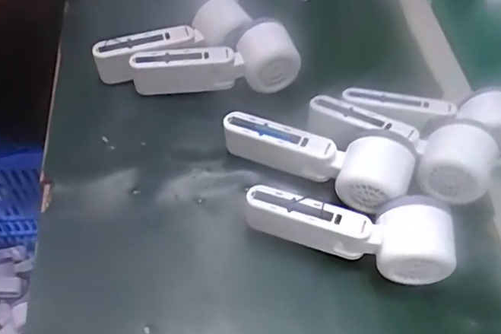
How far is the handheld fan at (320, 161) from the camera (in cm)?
44.3
